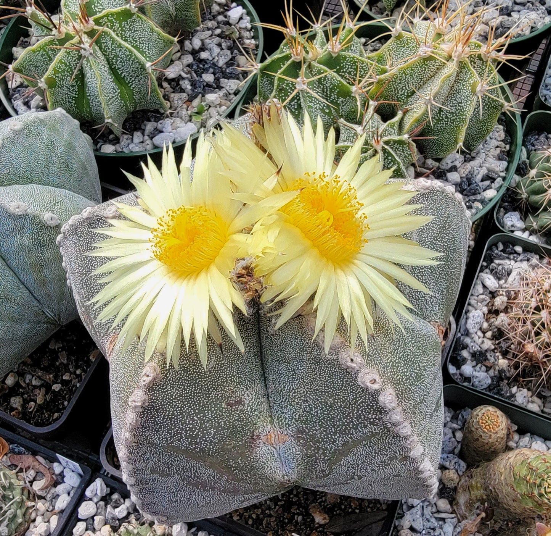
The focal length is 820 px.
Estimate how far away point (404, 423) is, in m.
0.221
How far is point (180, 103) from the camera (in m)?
0.336
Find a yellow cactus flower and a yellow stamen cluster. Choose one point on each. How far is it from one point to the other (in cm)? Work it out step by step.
Yellow cactus flower: at (326, 225), depth: about 20.2 cm
Yellow stamen cluster: at (328, 216), depth: about 20.3 cm
Offset across the image: about 0.2 cm
Depth offset = 20.3 - 20.2 = 0.1 cm
Total distance = sqrt(offset across the image^2 + depth offset^2) = sqrt(0.2^2 + 0.1^2) = 0.2 cm
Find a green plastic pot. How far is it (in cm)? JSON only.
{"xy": [505, 90], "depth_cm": 34.6}
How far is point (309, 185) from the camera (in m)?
0.207
